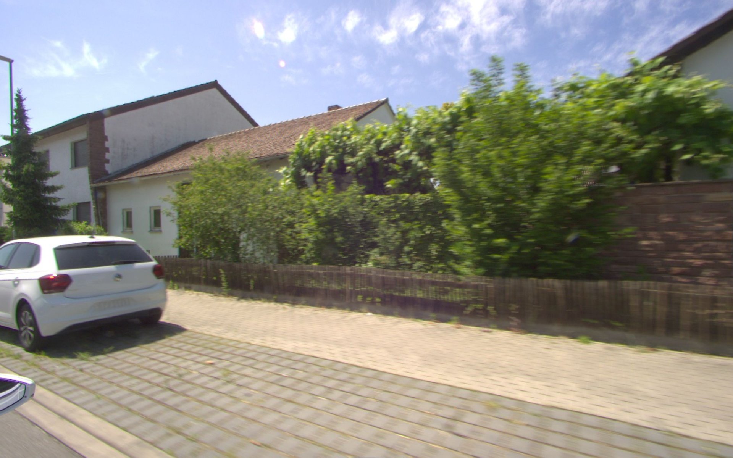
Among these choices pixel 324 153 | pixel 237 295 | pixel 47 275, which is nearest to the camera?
pixel 47 275

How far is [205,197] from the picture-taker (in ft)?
28.0

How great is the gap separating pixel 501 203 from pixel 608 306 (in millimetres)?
1916

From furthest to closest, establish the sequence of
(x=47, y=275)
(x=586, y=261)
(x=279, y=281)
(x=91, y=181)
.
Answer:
(x=91, y=181)
(x=279, y=281)
(x=586, y=261)
(x=47, y=275)

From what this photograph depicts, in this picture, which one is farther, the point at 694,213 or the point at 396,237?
the point at 396,237

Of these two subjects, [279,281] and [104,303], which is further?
[279,281]

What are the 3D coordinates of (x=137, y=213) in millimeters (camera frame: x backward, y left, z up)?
(-16024, 9816, 905)

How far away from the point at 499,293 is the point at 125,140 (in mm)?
18993

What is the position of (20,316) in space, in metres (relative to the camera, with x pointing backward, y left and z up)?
(-5.14, 4.76, -1.07)

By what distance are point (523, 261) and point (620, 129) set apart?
272 centimetres

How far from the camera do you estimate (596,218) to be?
561 centimetres

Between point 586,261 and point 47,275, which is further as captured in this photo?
point 586,261

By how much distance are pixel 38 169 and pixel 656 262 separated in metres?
19.1

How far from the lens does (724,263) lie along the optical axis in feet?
18.3

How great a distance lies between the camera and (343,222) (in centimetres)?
797

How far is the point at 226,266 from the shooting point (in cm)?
862

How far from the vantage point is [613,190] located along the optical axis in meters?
5.67

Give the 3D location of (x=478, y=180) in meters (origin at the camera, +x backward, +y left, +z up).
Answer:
(-5.79, -1.72, 0.83)

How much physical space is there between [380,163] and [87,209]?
17.3m

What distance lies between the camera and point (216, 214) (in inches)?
366

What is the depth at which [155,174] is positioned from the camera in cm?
1428

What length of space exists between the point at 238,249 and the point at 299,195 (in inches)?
104

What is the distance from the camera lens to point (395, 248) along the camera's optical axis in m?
7.58
